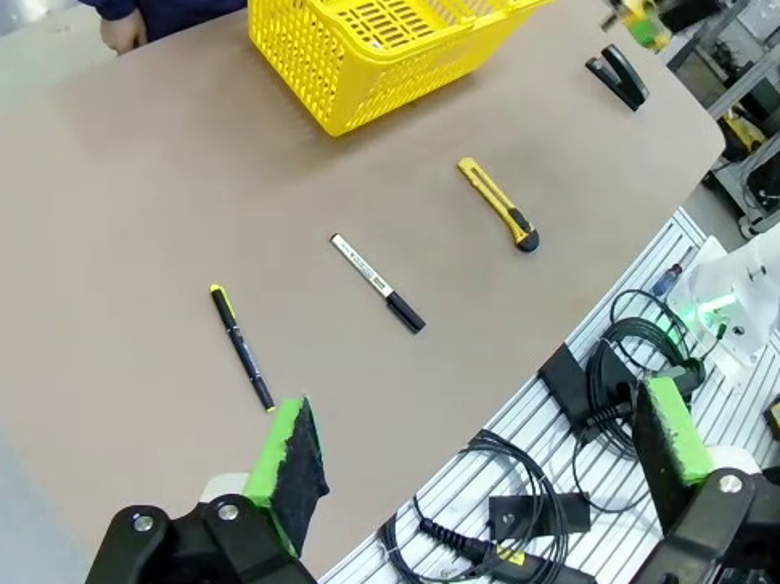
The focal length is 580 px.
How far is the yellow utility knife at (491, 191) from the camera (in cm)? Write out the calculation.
True size ≈ 14.3 cm
Edge pixels: (467, 158), (533, 248)
Size in pixels = √((533 − 467)² + (248 − 158)²) = 112 px
Depth = focal length × true size / size in pixels = 580 × 14.3 / 112 = 74.1 cm
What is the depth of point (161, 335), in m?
0.502
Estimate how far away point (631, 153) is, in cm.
89.6
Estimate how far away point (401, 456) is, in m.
0.539
